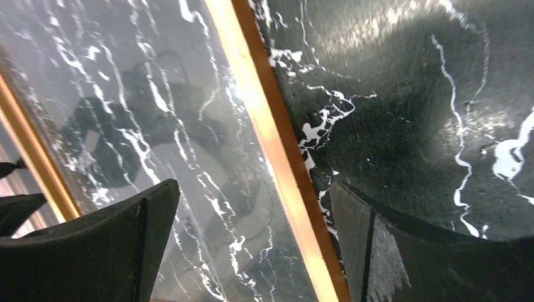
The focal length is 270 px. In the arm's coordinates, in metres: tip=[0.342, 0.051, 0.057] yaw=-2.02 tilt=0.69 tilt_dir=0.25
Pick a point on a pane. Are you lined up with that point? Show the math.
Pane: at (132, 100)
Where the gripper would land, going straight down: (276, 166)
Gap right in the picture ≈ -0.140 m
Gap up in the picture ≈ 0.029 m
Picture right, in the arm's axes = (cos(yaw), sin(yaw)) = (cos(-2.02), sin(-2.02)) = (-0.434, -0.901)
Picture up, in the arm's axes = (-sin(yaw), cos(yaw)) = (0.901, -0.434)
Move = gap right × picture right + gap up × picture up = -0.140 × (-0.434, -0.901) + 0.029 × (0.901, -0.434) = (0.087, 0.114) m
Goal = tip + move = (0.342, 0.051) + (0.087, 0.114) = (0.429, 0.165) m
Length of the move = √(0.087² + 0.114²) = 0.143 m
Lined up (within 0.02 m)? 0.143 ≥ 0.02, so no
